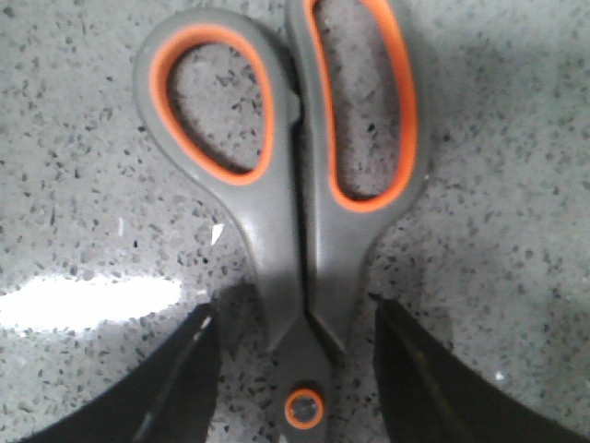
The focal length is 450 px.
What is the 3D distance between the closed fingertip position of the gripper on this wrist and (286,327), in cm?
0.9

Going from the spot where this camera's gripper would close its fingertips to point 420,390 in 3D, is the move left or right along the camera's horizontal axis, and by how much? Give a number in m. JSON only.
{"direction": "right", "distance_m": 0.021}

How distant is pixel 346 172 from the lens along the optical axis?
0.431ft

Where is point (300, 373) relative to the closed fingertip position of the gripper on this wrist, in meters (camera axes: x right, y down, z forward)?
(0.000, 0.013, 0.010)

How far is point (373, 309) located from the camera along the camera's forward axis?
0.14 m

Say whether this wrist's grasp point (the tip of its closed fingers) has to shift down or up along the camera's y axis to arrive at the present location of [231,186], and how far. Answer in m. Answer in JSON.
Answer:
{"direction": "up", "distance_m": 0.039}

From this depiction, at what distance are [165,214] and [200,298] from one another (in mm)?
27

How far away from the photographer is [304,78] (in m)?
0.12

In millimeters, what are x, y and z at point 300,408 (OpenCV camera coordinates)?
(0, 55, 126)

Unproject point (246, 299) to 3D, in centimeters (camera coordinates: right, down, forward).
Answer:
(-1.5, 2.6, 13.3)

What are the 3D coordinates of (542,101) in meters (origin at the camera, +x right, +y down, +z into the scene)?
(0.075, -0.034, 0.139)

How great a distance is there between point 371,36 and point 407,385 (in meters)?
0.10

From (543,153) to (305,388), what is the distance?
3.92 inches

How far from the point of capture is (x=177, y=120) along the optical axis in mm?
127

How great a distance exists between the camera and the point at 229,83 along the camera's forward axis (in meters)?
0.13

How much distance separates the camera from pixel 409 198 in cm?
12.5

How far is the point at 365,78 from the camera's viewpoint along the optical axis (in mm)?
132

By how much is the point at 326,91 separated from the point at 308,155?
0.02 m

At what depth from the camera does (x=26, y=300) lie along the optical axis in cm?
12.9

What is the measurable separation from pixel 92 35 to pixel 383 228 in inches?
3.92

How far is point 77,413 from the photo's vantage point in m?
0.07

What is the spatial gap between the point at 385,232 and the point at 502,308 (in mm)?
43
